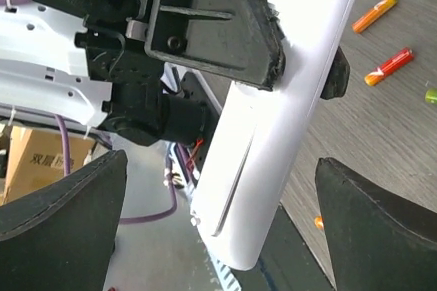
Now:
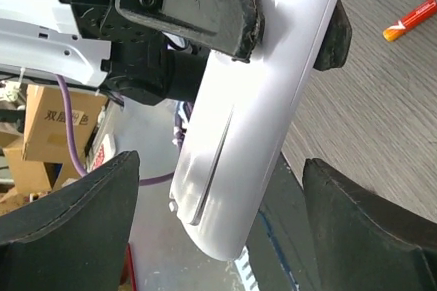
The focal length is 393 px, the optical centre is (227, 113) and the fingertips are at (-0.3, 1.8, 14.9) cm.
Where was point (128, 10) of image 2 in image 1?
[160, 51]
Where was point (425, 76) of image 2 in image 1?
[403, 116]
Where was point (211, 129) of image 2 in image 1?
[231, 152]
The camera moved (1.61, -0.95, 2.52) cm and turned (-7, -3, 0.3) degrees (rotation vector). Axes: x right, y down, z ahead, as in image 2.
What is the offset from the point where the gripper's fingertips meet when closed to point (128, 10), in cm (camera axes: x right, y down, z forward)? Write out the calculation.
Same point in image 1: (160, 51)
Lens distortion: small
Corrected for the turn = (160, 51) rotated by (7, 3, -0.3) degrees = (179, 2)
Disparity in x = 179 - 128 = 51 px
Pixels from centre = 179 - 227 = -48 px
Depth = (focal length * move right - pixels from centre * move ahead) / disparity = (393 * 1.61 - (-48) * 2.52) / 51 = (632.73 - (-120.96)) / 51 = 753.69 / 51 = 14.8 cm
Right of the camera = (x - centre x) * depth / focal length = (128 - 227) * 14.8 / 393 = -3.7 cm
Down from the camera = (y - centre y) * depth / focal length = (10 - 113) * 14.8 / 393 = -3.9 cm
Offset = (right, down, depth) - fingertips = (-3.7, -3.9, 14.8) - (-0.3, 1.8, 14.9) = (-3.4, -5.7, -0.1) cm
Between the fingers? no
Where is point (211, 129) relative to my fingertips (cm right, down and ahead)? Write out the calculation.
Same point in image 1: (231, 152)
Lens distortion: small
Corrected for the turn = (231, 152) rotated by (7, 3, -0.3) degrees = (252, 104)
Disparity in x = 252 - 211 = 41 px
Pixels from centre = 252 - 227 = 25 px
Depth = (focal length * move right - pixels from centre * move ahead) / disparity = (393 * 1.61 - 25 * 2.52) / 41 = (632.73 - 63) / 41 = 569.73 / 41 = 13.9 cm
Right of the camera = (x - centre x) * depth / focal length = (211 - 227) * 13.9 / 393 = -0.6 cm
Down from the camera = (y - centre y) * depth / focal length = (129 - 113) * 13.9 / 393 = 0.6 cm
Offset = (right, down, depth) - fingertips = (-0.6, 0.6, 13.9) - (-0.3, 1.8, 14.9) = (-0.3, -1.2, -1.0) cm
Between the fingers? maybe
